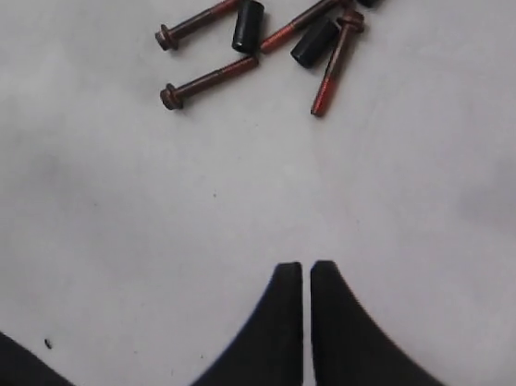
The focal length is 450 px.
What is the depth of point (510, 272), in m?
0.271
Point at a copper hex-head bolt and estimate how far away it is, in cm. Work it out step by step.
Pixel: (352, 20)
Edge pixels: (323, 115), (354, 10)
Apparent size = √((354 − 323)² + (115 − 10)²) = 109 px
True size ≈ 7.1 cm
Distance = focal length × true size / apparent size = 450 × 7.1 / 109 = 29.3 cm
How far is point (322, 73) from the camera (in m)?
0.311
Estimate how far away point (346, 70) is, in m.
0.307
